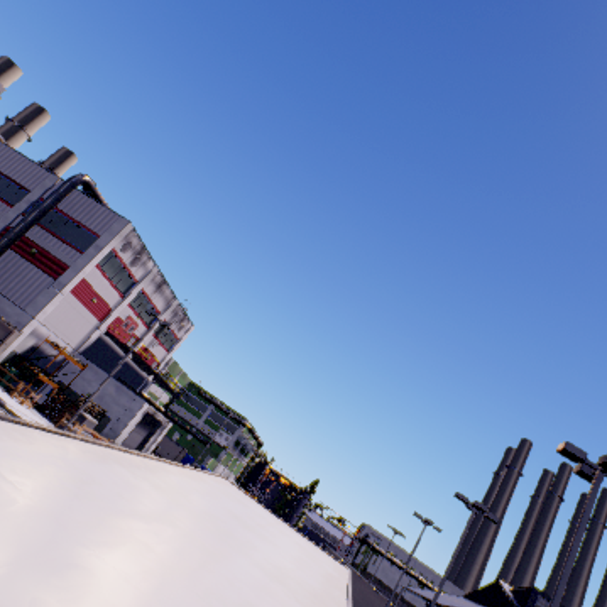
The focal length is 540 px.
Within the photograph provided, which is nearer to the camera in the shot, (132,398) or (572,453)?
(572,453)

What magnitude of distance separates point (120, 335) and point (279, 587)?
5050 centimetres

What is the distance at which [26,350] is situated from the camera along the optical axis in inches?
1769

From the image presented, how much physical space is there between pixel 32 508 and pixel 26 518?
0.56 feet

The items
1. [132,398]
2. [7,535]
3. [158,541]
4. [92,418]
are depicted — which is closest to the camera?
[7,535]

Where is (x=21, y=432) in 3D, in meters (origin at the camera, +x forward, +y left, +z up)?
(3.91, 1.81, -0.79)

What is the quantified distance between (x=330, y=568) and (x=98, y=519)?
566cm

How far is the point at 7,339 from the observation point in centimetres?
3527

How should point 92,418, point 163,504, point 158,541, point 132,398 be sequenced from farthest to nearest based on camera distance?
point 132,398 > point 92,418 > point 163,504 > point 158,541

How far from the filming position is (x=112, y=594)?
244 cm

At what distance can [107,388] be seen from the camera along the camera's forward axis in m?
49.3

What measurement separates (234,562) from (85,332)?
4918cm

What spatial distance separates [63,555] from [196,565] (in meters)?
1.37

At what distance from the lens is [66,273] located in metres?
44.3

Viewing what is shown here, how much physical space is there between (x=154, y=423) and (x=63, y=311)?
46.7 feet

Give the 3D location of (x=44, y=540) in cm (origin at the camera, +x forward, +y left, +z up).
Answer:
(250, 103, -93)

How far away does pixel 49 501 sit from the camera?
9.83ft

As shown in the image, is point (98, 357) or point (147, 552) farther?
point (98, 357)

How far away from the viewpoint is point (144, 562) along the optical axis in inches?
121

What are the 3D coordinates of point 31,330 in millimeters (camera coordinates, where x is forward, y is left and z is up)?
(43663, 20110, -1475)

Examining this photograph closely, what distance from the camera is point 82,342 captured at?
1994 inches

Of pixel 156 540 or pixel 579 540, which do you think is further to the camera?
pixel 579 540

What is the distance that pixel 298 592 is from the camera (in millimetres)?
5005
